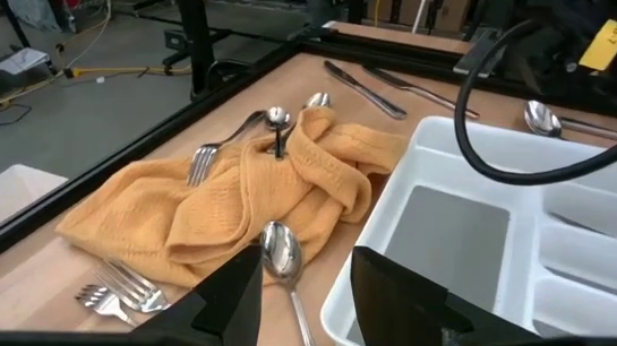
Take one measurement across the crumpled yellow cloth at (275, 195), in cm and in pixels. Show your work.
Actual size: about 32.5 cm
Edge pixels: (90, 253), (401, 156)
Size in the image = sqrt((401 - 90)^2 + (253 - 156)^2) = 326 px
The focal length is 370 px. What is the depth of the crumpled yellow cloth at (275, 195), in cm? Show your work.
Distance = focal length * actual size / size in the image = 370 * 32.5 / 326 = 36.9 cm
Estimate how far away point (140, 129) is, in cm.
255.8
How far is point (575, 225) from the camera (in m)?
0.34
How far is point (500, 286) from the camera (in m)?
0.31
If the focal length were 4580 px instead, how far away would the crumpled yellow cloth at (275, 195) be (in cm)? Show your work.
Distance = focal length * actual size / size in the image = 4580 * 32.5 / 326 = 456.6 cm
